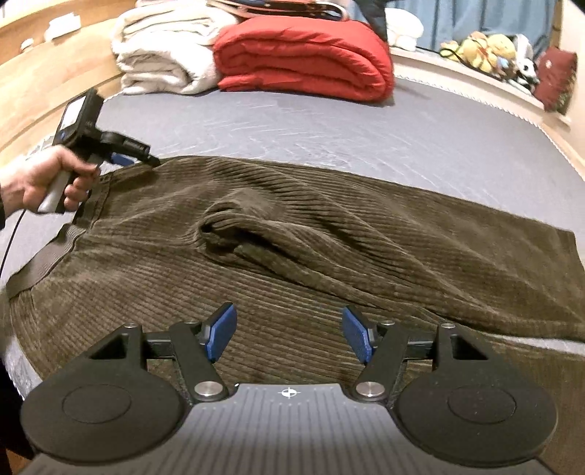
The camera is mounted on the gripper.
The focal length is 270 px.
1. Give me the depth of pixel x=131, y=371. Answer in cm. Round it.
6
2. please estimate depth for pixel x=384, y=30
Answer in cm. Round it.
65
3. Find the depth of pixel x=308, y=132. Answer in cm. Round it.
56
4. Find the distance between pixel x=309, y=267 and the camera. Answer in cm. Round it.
24
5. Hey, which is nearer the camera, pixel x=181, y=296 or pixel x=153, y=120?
pixel x=181, y=296
